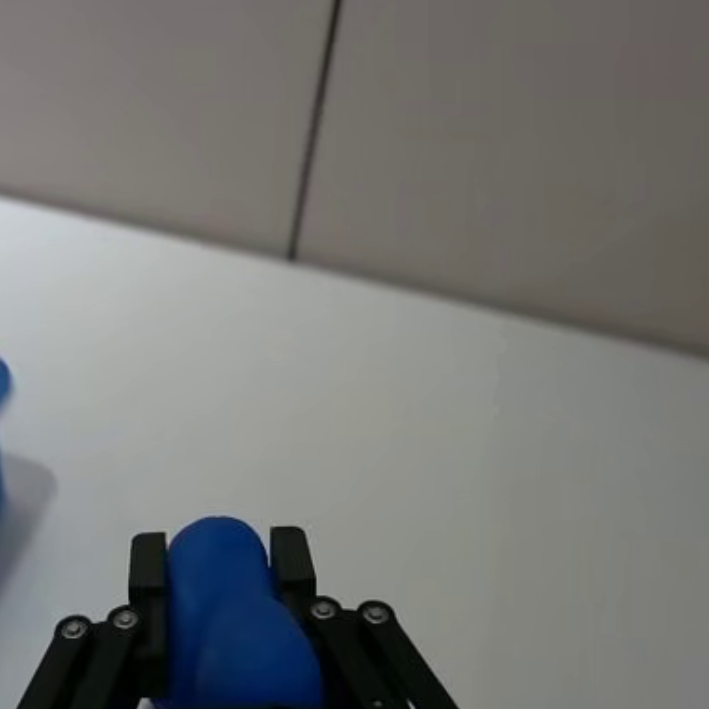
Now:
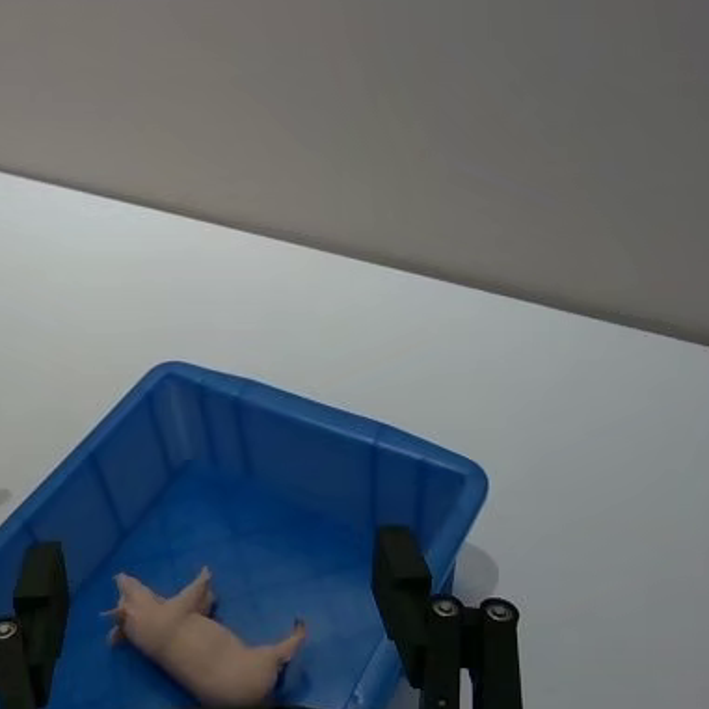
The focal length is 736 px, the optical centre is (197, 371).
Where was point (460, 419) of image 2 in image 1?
[33, 336]
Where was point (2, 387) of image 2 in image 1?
out of view
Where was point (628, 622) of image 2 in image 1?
[178, 515]
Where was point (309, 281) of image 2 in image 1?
out of view
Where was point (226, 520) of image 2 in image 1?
out of view
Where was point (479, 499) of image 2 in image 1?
out of view
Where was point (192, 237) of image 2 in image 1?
out of view
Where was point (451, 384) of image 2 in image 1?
[28, 302]
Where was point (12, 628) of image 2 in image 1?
out of view
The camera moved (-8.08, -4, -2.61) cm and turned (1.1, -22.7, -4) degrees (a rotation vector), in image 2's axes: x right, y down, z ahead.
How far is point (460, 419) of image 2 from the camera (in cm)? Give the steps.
In image 1: (33, 336)
Lens distortion: small
Without the rotation = (33, 336) rotated by (-1.1, 22.7, 4) degrees = (331, 350)
Shift in x = 331 - 460 = -129 px
Pixels from centre = 331 - 197 = 134 px
Depth = (focal length * move right - pixels from centre * move ahead) / shift = (736 * (-8.08) - 134 * (-2.61)) / (-129) = (-5946.88 - (-349.74)) / (-129) = -5597.14 / (-129) = 43.4 cm
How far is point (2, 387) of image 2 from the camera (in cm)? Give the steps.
In image 1: out of view, so can't triangulate
Estimated depth ~ 51.6 cm
